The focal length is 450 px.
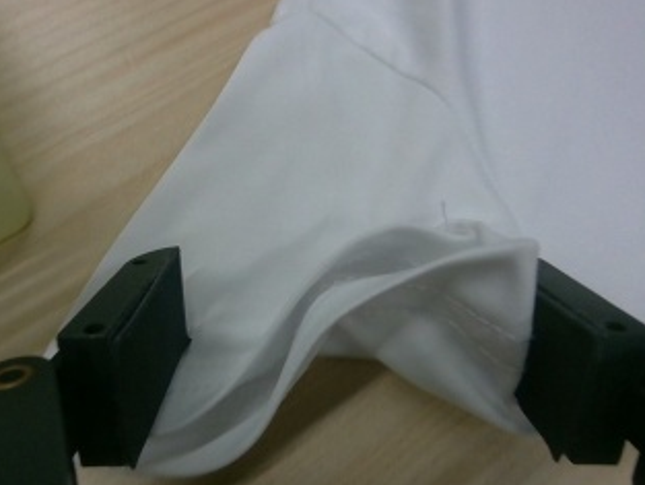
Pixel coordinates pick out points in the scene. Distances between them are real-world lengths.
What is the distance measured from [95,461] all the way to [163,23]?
136 mm

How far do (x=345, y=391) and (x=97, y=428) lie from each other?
0.056m

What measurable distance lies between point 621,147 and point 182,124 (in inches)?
5.16

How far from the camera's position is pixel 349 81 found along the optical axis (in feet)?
0.465

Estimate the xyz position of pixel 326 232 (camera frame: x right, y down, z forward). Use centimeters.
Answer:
(0.1, -0.2, 10.0)

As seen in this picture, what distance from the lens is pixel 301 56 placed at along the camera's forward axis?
0.145 metres

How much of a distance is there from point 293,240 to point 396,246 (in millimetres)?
22

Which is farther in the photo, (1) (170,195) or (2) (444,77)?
(2) (444,77)

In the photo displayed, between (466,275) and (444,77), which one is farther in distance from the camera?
(444,77)

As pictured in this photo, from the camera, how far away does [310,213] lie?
0.339ft

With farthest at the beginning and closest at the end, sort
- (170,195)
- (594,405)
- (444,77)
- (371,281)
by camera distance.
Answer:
(444,77)
(170,195)
(371,281)
(594,405)

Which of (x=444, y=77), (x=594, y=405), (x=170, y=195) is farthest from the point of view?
(x=444, y=77)

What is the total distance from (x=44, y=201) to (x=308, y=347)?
3.44 inches

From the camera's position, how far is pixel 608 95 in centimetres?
14.6

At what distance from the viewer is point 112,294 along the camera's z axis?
0.075 meters

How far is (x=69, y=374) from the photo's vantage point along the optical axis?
6.4 centimetres

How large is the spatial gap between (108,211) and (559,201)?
0.126 m

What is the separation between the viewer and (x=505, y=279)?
0.081 m

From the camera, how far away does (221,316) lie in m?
0.092

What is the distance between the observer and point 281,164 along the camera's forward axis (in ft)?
0.368

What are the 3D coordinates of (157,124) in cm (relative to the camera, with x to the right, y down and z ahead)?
(-5.0, -3.6, 13.2)

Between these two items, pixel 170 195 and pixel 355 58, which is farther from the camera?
pixel 355 58

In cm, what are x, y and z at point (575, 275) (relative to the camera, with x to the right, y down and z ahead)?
(6.6, 0.9, 12.1)
